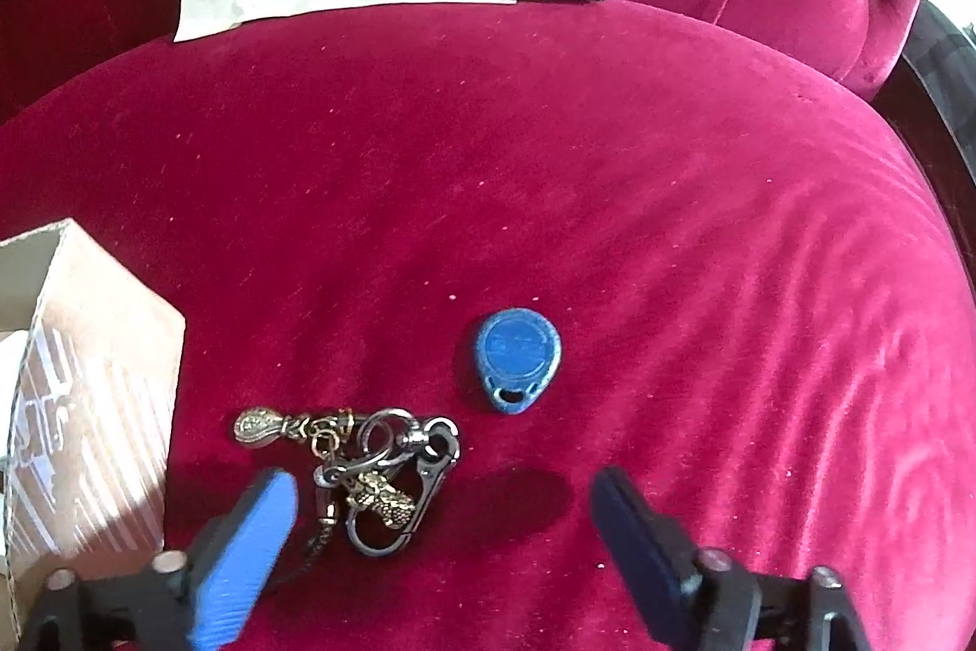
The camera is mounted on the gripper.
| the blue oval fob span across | 1.0 in |
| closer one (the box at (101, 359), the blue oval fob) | the box |
